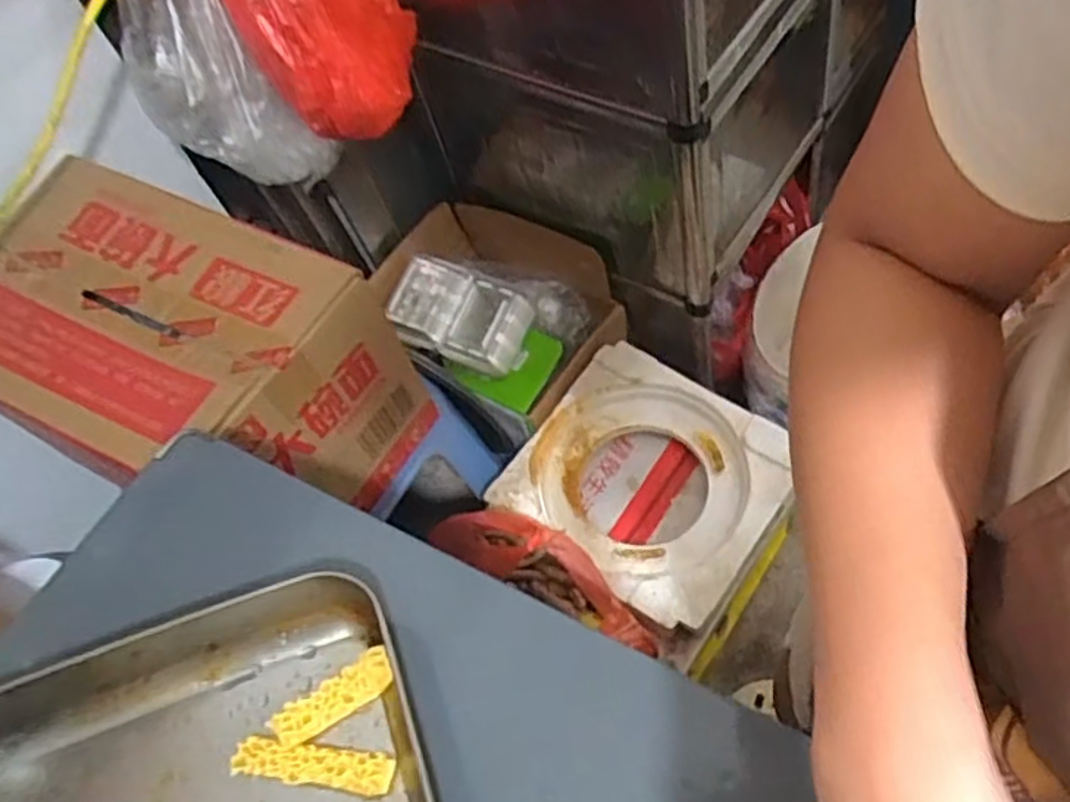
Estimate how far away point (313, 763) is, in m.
0.425
